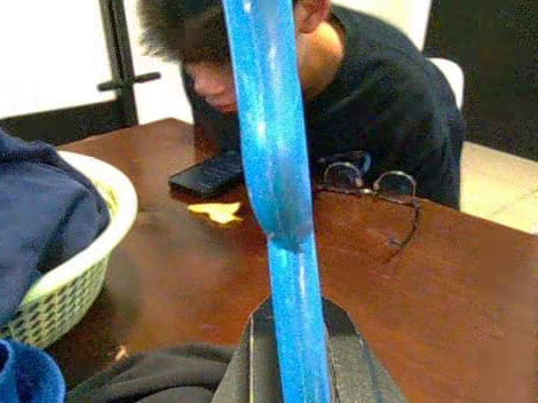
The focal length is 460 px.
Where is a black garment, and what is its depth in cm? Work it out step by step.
Location: (387, 105)
Opposite edges: (373, 178), (415, 48)
Apparent span = sqrt((415 - 373)^2 + (178 - 48)^2) = 137 px
True span: about 18.4 cm
Distance = focal length * true span / apparent span = 460 * 18.4 / 137 = 61.8 cm
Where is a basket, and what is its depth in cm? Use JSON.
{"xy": [56, 302], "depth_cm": 32.8}
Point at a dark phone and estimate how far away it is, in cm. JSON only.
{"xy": [208, 179], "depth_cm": 62.0}
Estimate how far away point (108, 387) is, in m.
0.269
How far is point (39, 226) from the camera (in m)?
0.315
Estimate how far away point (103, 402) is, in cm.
25.9
